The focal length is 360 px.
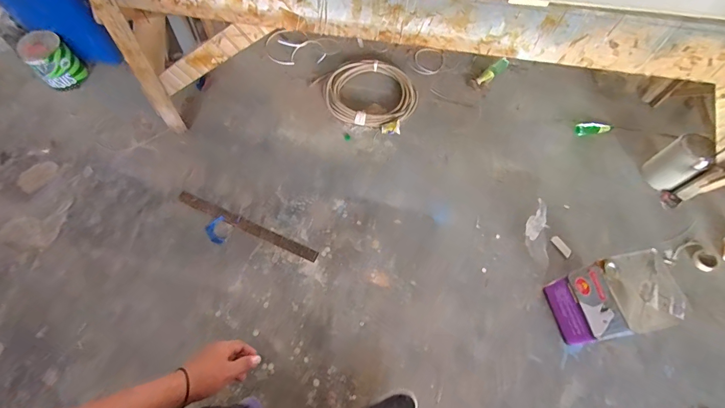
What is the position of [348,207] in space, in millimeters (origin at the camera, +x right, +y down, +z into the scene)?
(-58, 14, 1524)

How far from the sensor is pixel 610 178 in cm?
166.9

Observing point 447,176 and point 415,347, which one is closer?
point 415,347

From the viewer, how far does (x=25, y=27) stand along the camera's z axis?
1.638 metres

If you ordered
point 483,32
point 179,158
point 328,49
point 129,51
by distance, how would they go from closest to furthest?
point 483,32 < point 129,51 < point 179,158 < point 328,49

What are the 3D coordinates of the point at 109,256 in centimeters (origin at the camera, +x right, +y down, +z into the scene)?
(-98.4, 20.5, 138.6)

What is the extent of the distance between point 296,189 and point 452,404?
100.4cm

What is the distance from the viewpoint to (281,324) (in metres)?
1.313

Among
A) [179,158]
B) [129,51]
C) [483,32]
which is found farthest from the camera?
[179,158]

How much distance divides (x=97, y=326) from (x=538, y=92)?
2.181 m

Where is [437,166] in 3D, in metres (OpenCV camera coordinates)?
(0.353, -0.176, 1.673)

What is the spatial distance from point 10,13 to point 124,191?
2.992 feet

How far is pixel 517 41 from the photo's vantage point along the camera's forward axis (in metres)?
1.070

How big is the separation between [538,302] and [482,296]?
0.211 metres

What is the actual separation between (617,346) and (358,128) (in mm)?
1344

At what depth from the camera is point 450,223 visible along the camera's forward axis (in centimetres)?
152.5

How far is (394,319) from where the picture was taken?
134.8cm

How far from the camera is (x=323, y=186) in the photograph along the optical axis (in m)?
1.564

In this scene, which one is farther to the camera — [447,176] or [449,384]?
[447,176]

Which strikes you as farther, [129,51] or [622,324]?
[129,51]

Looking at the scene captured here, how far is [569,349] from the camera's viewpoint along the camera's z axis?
1306 millimetres

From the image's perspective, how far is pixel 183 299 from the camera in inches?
52.86

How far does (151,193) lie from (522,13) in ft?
4.982
